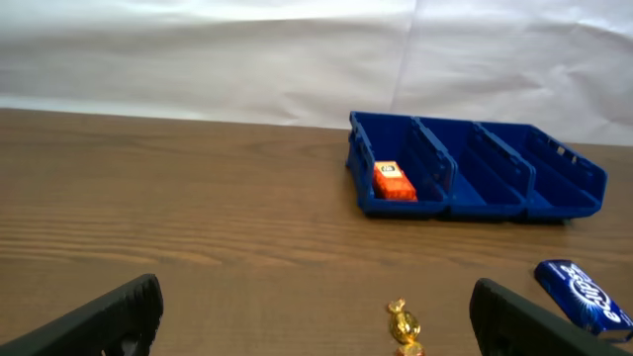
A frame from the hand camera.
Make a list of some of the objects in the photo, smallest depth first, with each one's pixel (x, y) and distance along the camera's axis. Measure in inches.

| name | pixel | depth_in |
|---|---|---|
| gold wrapped candy | [405, 327] | 10.5 |
| small red box | [390, 182] | 15.2 |
| blue plastic bin | [567, 184] | 16.8 |
| blue plastic bin | [373, 136] | 19.3 |

